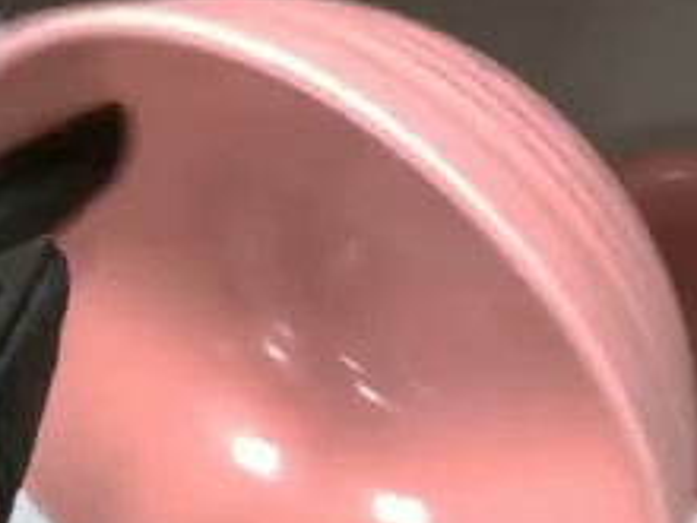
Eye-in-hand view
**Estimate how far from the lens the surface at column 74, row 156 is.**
182mm.

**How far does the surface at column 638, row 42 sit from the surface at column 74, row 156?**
361mm.

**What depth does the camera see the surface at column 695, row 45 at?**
472mm.

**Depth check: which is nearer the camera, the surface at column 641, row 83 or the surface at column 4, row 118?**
The surface at column 4, row 118.

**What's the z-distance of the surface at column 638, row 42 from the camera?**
482mm.

